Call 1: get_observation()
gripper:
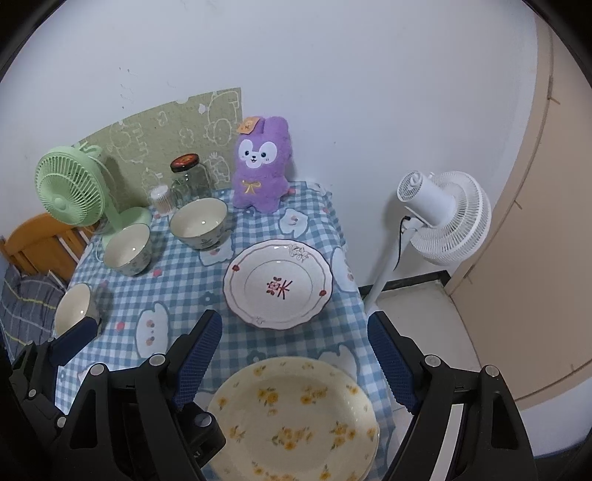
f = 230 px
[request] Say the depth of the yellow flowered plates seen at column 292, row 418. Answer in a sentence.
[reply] The camera sees the yellow flowered plates seen at column 292, row 418 at a depth of 23.7 cm.
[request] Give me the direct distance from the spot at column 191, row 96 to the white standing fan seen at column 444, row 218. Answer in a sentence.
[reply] The spot at column 191, row 96 and the white standing fan seen at column 444, row 218 sit about 70.5 cm from each other.
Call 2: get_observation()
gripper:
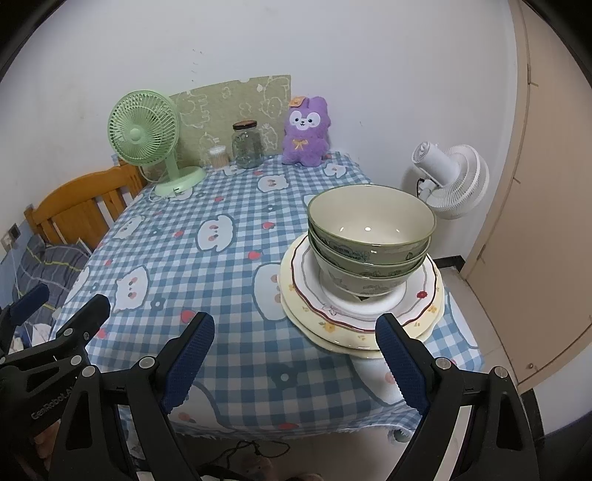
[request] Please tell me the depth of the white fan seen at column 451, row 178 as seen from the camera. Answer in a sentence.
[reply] The white fan seen at column 451, row 178 appears at a camera distance of 58.7 cm.
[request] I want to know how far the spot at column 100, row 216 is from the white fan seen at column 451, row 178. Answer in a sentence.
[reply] The distance from the spot at column 100, row 216 to the white fan seen at column 451, row 178 is 139.2 cm.
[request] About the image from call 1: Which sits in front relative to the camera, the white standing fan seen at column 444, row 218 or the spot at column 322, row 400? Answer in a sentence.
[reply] Of the white standing fan seen at column 444, row 218 and the spot at column 322, row 400, the camera is closer to the spot at column 322, row 400.
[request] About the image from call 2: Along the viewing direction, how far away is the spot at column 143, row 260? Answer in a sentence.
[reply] Seen from the camera, the spot at column 143, row 260 lies at a depth of 36.8 cm.
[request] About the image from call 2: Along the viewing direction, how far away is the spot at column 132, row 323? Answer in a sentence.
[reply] From where the picture was taken, the spot at column 132, row 323 is about 26.8 cm away.
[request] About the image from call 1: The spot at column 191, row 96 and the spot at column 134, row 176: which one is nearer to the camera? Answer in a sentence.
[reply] The nearer to the camera, of the spot at column 191, row 96 and the spot at column 134, row 176, is the spot at column 191, row 96.
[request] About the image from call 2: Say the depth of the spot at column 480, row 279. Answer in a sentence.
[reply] The distance between the lens and the spot at column 480, row 279 is 101.8 cm.
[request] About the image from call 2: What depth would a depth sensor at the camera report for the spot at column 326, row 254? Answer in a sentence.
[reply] In camera coordinates, the spot at column 326, row 254 has a depth of 19.4 cm.
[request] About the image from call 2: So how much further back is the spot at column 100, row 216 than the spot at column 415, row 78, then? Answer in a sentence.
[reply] From the camera, the spot at column 100, row 216 is more distant than the spot at column 415, row 78 by 20.2 cm.
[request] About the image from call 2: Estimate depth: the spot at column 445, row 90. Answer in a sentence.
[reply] The distance from the camera to the spot at column 445, row 90 is 55.0 cm.
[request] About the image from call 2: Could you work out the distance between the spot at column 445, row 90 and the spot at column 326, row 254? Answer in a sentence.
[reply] The Euclidean distance from the spot at column 445, row 90 to the spot at column 326, row 254 measures 90.2 cm.
